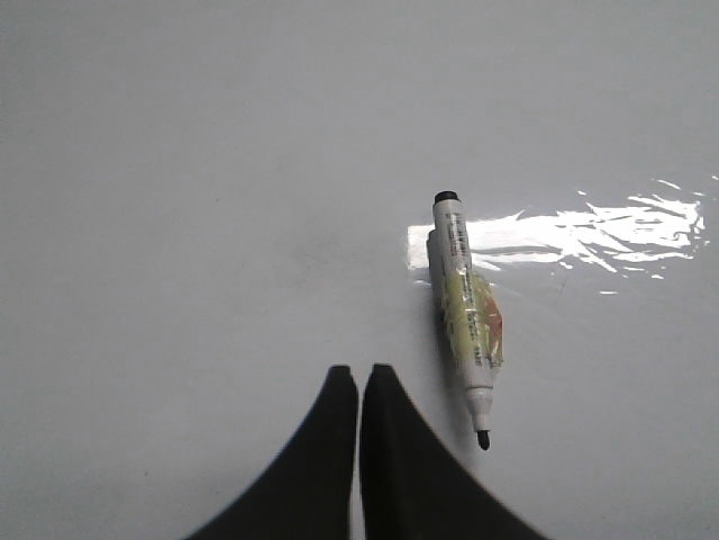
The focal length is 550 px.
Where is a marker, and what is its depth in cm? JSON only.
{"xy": [465, 315], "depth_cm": 26.4}
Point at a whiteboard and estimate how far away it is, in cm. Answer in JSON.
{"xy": [202, 169], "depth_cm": 33.4}
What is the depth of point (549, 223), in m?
0.311
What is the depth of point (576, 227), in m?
0.309
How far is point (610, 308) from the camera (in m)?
0.290
